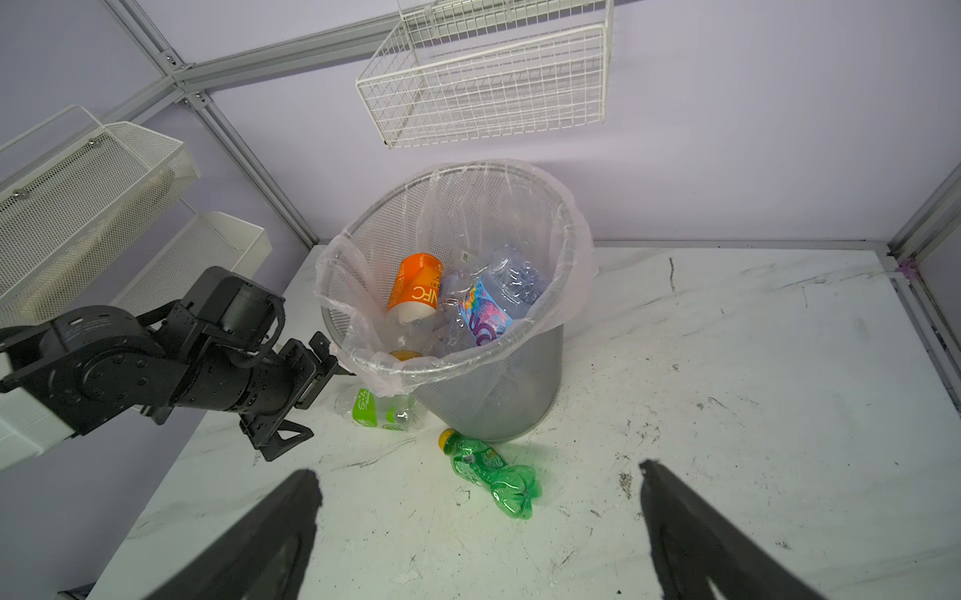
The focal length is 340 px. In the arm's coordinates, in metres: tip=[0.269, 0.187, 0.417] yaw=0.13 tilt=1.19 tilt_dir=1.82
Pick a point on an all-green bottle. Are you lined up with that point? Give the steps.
All-green bottle: at (512, 484)
Going straight down, the gripper lands at: (570, 566)
Gap right in the image ≈ -0.048 m
Gap up in the image ≈ 0.068 m
Image right, in the arm's axes = (cos(yaw), sin(yaw)) = (cos(0.13), sin(0.13)) = (0.992, 0.130)
Image up, in the arm's axes = (-sin(yaw), cos(yaw)) = (-0.130, 0.992)
Move = gap right × image right + gap up × image up = -0.048 × (0.992, 0.130) + 0.068 × (-0.130, 0.992) = (-0.056, 0.061) m
New position = tip + move = (0.269, 0.187) + (-0.056, 0.061) = (0.213, 0.248) m
Length of the move = √((-0.056)² + 0.061²) = 0.083 m
Lined up (within 0.02 m)? 0.083 ≥ 0.02, so no
